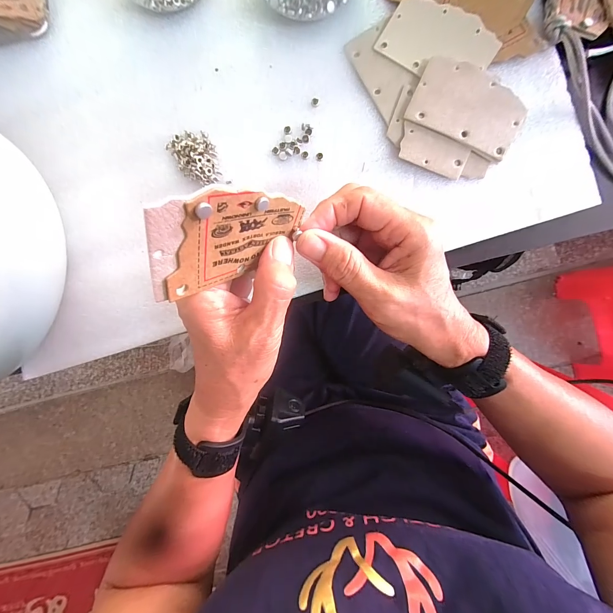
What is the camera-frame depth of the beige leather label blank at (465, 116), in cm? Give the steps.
Opposite edges: (419, 81), (520, 129)
Real span parallel to the image plane ≈ 8.7 cm
Span in the image = √((520 - 419)² + (129 - 81)²) = 112 px
Focal length ≈ 290 px
Depth = focal length × real span / span in the image = 290 × 8.7 / 112 = 22.5 cm
